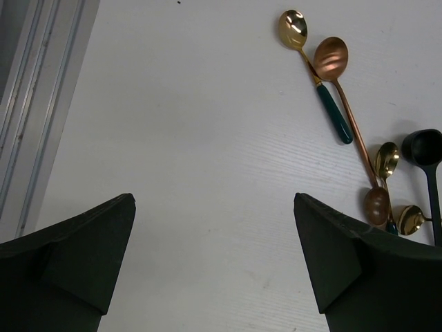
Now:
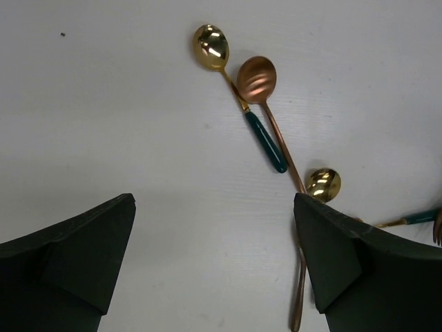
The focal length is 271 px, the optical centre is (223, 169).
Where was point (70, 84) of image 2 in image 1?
[174, 43]
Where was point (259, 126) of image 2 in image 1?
[329, 100]
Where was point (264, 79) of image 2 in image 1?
[338, 56]
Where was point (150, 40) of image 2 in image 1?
[243, 18]
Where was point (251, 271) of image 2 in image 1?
hidden
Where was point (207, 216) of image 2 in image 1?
[271, 176]
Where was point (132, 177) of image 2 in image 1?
[210, 127]
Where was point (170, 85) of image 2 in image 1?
[255, 55]
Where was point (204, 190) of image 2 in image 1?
[271, 150]
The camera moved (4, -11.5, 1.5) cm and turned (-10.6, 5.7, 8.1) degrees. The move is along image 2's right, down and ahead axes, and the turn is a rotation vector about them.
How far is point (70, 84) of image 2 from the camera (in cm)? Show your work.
Same point in image 1: (174, 43)
Lens distortion: small
Without the rotation = (174, 43) rotated by (10.6, -5.7, -8.1) degrees = (114, -17)
Parallax in y = -17 - 84 = -101 px
Pixels from centre = -17 - 169 = -186 px
Depth = (focal length · move down - pixels from centre · move ahead) / parallax = (271 · (-11.5) - (-186) · 1.5) / (-101) = (-3116.5 - (-279)) / (-101) = -2837.5 / (-101) = 28.1 cm
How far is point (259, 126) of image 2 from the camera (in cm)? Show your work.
Same point in image 1: (329, 100)
Lens distortion: small
Without the rotation = (329, 100) rotated by (10.6, -5.7, -8.1) degrees = (291, 33)
Parallax in y = 33 - 126 = -93 px
Pixels from centre = 33 - 169 = -136 px
Depth = (focal length · move down - pixels from centre · move ahead) / parallax = (271 · (-11.5) - (-136) · 1.5) / (-93) = (-3116.5 - (-204)) / (-93) = -2912.5 / (-93) = 31.3 cm
